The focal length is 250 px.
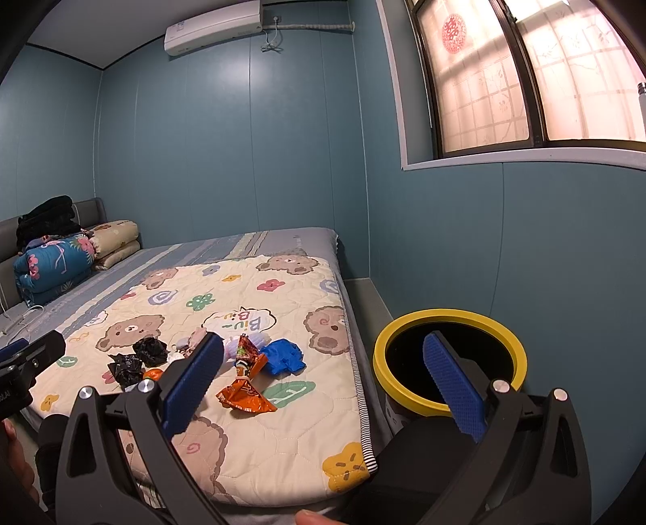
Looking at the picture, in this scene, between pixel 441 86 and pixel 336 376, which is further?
pixel 441 86

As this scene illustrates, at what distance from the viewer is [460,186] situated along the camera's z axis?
566 millimetres

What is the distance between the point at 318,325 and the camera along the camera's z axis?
524mm

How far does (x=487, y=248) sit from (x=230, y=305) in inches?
26.48

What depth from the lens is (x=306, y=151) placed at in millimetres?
1783

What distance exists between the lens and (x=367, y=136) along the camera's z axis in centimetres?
162.8

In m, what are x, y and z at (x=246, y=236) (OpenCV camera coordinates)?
(-0.586, -0.186, 1.800)

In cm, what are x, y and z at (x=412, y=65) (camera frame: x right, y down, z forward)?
(43.3, -97.4, 89.1)

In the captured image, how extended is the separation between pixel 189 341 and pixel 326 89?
1944 mm

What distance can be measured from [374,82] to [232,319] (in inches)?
58.76

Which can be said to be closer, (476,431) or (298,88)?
(476,431)

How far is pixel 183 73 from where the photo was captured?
4.902 ft

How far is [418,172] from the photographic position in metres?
0.848

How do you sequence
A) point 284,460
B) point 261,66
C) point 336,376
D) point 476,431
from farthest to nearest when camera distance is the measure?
point 261,66
point 336,376
point 284,460
point 476,431

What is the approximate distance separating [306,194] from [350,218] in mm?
395

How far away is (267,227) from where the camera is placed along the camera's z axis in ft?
6.443

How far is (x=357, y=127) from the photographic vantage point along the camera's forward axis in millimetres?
1726
